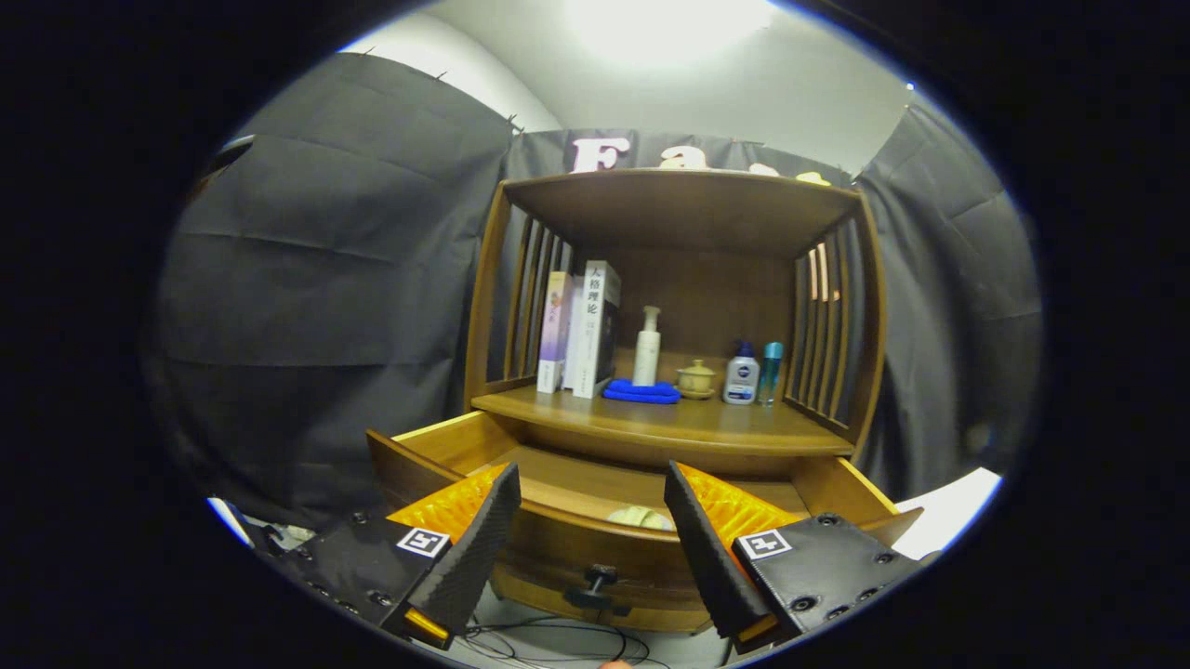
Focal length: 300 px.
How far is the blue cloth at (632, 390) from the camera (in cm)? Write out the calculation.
Physical size ≈ 12.9 cm
Edges: (606, 388), (679, 394)
Size in pixels = sqrt((679 - 606)^2 + (394 - 388)^2) = 73 px
Depth = focal length * physical size / size in pixels = 300 * 12.9 / 73 = 53.0 cm
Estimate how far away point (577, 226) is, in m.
0.571
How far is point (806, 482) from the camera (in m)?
0.324
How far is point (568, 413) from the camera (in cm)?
40.5
